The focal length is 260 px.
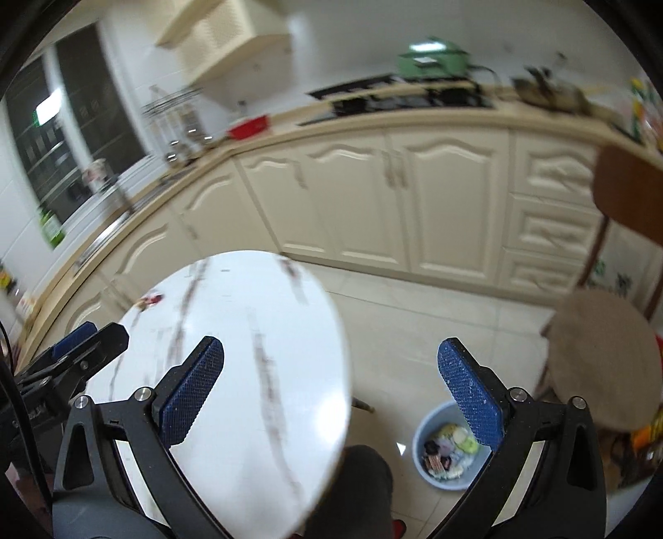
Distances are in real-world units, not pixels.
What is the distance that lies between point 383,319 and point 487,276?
50.6 centimetres

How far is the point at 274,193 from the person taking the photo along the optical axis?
125.3 cm

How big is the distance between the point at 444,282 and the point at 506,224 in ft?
1.453

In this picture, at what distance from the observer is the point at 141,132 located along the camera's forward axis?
115.6cm

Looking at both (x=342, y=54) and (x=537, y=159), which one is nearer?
(x=537, y=159)

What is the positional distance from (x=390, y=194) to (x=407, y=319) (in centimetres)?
54.8

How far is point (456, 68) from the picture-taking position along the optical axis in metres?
0.545

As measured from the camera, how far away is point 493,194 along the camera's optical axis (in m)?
0.704

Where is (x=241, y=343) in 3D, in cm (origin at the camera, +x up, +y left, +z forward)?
(-10.0, 11.6, 31.6)

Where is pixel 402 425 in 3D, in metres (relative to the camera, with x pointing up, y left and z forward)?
(-0.565, -0.263, 0.774)

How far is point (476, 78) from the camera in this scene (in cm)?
80.3

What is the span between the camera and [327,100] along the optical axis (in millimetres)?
877

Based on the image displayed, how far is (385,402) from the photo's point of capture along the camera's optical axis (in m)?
0.857

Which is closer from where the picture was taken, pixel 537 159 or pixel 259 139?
pixel 537 159

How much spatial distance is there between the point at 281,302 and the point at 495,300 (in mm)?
1067

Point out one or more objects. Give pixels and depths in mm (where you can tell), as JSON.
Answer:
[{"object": "light blue bin", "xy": [422, 431], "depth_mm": 549}, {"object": "tiled floor", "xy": [394, 314], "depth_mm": 1132}, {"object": "chair", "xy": [600, 356]}, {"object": "table", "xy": [257, 373], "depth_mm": 274}]

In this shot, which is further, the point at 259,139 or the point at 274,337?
the point at 259,139

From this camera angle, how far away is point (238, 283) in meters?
0.414
